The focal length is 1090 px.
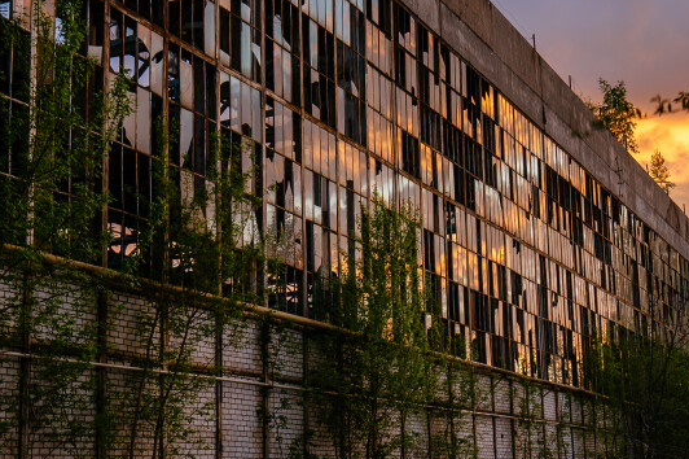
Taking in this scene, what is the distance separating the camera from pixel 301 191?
21.9 meters

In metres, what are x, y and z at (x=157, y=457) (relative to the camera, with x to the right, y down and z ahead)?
(-2.66, 3.22, 15.50)

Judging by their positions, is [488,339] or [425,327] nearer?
[425,327]

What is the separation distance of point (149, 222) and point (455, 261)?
49.9ft

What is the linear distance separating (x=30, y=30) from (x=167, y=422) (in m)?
5.81

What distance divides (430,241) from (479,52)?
319 inches

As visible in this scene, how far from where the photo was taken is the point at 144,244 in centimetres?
1566

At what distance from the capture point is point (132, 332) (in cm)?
1587

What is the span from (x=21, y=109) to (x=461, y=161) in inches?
736

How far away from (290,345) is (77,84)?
817cm

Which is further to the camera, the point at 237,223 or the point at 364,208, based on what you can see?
the point at 364,208

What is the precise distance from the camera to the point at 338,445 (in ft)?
70.3

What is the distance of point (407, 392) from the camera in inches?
887

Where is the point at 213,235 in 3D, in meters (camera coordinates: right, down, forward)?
(-1.99, 0.09, 16.47)

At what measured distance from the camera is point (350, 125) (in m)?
24.7

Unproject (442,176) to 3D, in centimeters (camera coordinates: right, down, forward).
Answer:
(265, -143, 2972)

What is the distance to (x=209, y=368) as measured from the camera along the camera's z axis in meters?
18.0

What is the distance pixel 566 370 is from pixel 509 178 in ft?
24.8

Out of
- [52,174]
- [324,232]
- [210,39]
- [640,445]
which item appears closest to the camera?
[52,174]

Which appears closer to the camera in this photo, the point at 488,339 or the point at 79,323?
the point at 79,323

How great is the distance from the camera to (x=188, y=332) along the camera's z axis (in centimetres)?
1666

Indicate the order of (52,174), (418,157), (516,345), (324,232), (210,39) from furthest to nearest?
(516,345), (418,157), (324,232), (210,39), (52,174)

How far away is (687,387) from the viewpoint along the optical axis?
30225 millimetres
